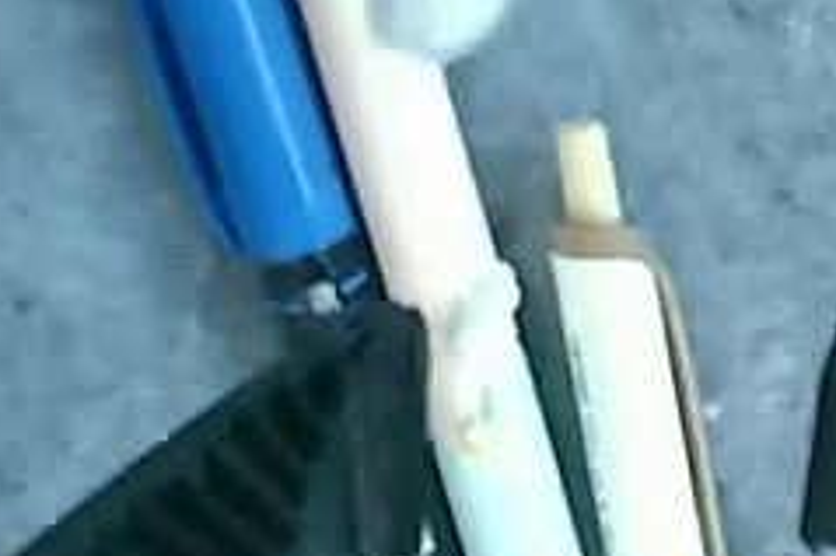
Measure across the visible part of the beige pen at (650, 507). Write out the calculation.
True size ≈ 1.1 cm
Edges: (600, 517), (700, 498)
Apparent size = sqrt((700 - 600)^2 + (517 - 498)^2) = 102 px
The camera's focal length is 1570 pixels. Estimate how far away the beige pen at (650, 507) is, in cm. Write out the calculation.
Distance = focal length * true size / apparent size = 1570 * 1.1 / 102 = 16.9 cm
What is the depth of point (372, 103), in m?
0.161
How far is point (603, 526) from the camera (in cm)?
17.5
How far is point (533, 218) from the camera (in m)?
0.174
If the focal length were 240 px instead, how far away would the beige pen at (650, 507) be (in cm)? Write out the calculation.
Distance = focal length * true size / apparent size = 240 * 1.1 / 102 = 2.6 cm
